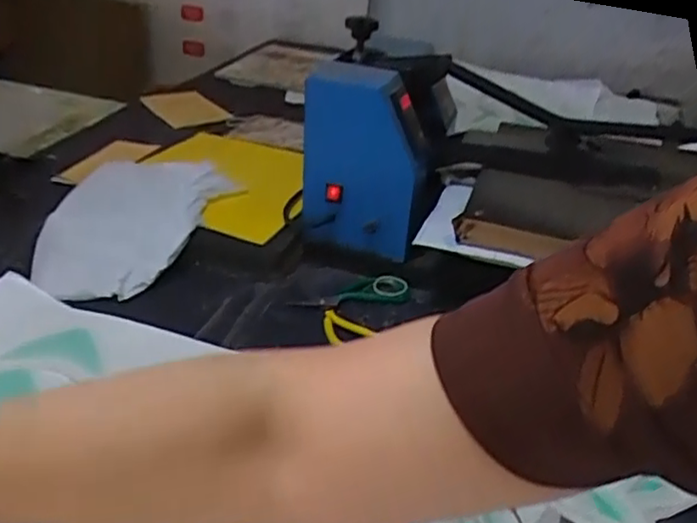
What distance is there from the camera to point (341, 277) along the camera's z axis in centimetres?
95.4

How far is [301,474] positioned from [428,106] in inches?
28.10

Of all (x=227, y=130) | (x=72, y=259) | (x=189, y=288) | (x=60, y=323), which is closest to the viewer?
(x=60, y=323)

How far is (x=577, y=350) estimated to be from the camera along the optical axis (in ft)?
0.788

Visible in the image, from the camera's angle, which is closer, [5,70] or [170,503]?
[170,503]

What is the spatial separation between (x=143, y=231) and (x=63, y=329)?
25.4cm

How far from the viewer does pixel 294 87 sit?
1.699 metres

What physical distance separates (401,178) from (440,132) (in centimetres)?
10.8

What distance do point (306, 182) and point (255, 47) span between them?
1.226 metres

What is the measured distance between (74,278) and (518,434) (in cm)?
93.9

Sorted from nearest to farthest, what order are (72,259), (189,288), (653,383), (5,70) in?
(653,383)
(189,288)
(72,259)
(5,70)

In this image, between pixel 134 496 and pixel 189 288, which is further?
pixel 189 288

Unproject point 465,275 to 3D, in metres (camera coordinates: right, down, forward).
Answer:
(0.169, 0.020, 0.948)

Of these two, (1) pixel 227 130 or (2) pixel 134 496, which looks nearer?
(2) pixel 134 496

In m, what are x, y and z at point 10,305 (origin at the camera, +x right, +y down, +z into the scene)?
(-0.421, 0.054, 0.817)

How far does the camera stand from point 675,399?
22.0 cm

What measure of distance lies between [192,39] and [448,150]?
198.2cm

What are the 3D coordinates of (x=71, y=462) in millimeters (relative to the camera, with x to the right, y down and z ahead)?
(-126, 91, 298)

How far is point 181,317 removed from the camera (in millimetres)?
887

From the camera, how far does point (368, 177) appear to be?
3.023ft

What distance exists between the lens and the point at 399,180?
0.920m

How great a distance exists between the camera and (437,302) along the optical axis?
3.106 feet

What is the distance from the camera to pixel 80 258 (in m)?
1.041
